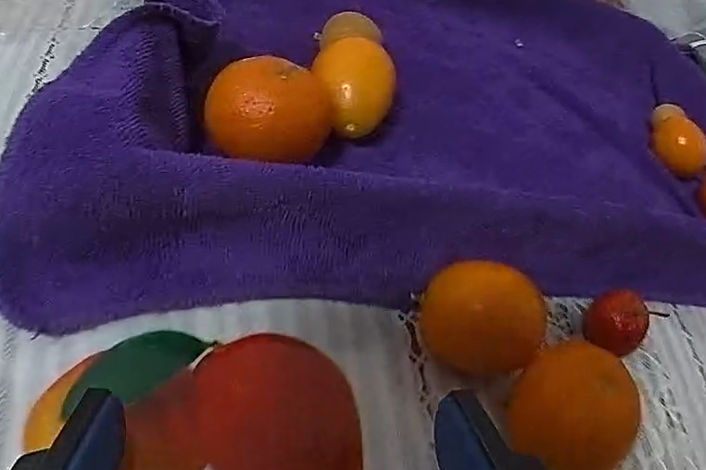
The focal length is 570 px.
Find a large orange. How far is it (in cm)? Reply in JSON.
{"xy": [267, 109], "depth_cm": 16.5}
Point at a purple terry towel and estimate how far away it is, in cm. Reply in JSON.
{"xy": [513, 142], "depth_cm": 22.6}
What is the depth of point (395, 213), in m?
0.146
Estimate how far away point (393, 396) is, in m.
0.147
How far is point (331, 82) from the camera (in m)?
0.190
